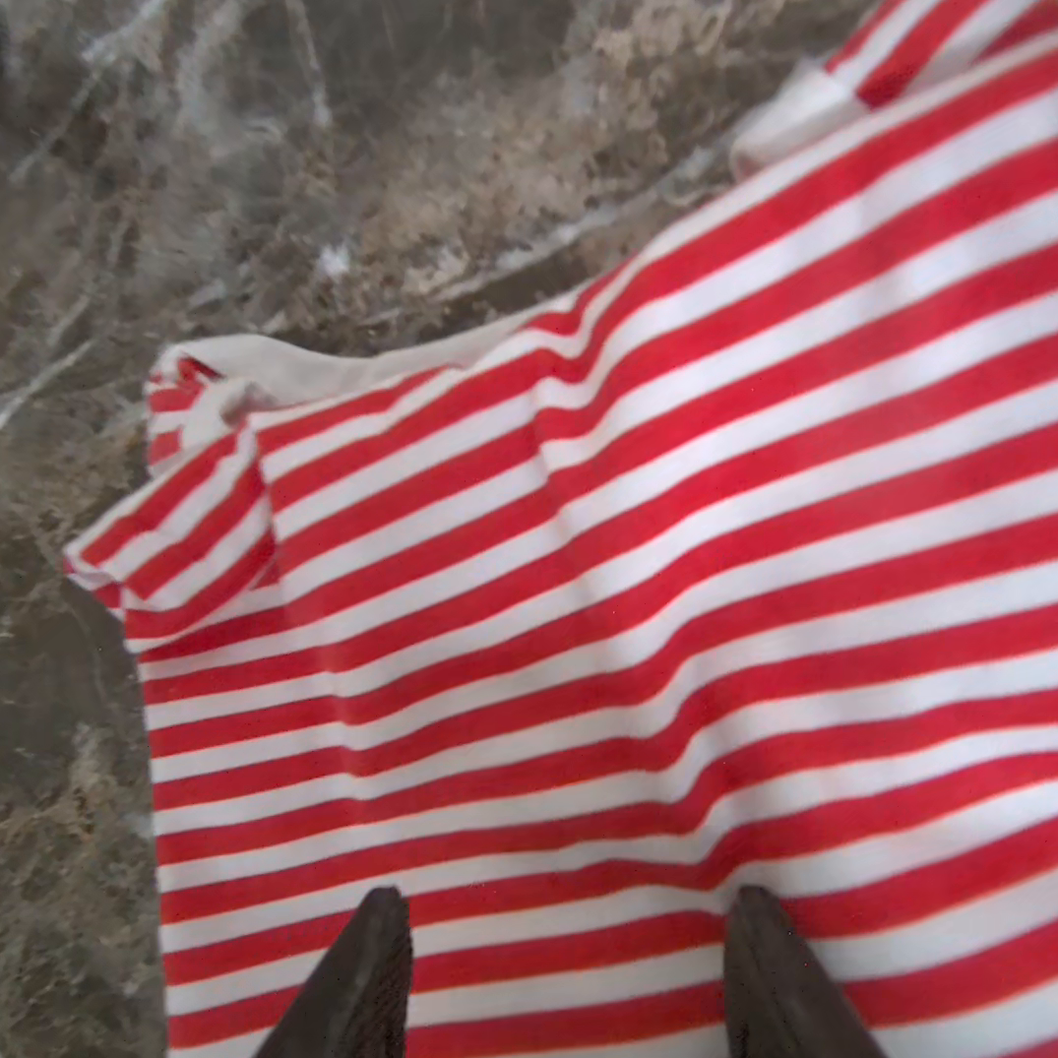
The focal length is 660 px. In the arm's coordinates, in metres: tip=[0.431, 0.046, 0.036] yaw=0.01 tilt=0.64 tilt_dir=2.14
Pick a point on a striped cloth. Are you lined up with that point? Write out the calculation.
Striped cloth: at (939, 567)
Spot straight below the gripper: (588, 898)
Error right in the picture ≈ 0.049 m
Error up in the picture ≈ 0.048 m
Picture right, in the arm's axes = (cos(yaw), sin(yaw)) = (cos(0.01), sin(0.01)) = (1.000, 0.010)
Picture up, in the arm's axes = (-sin(yaw), cos(yaw)) = (-0.010, 1.000)
Move = error right × picture right + error up × picture up = 0.049 × (1.000, 0.010) + 0.048 × (-0.010, 1.000) = (0.049, 0.048) m
Goal = tip + move = (0.431, 0.046) + (0.049, 0.048) = (0.480, 0.094) m
Distance to move = √(0.049² + 0.048²) = 0.069 m
Lined up (within 0.02 m)? 0.069 ≥ 0.02, so no
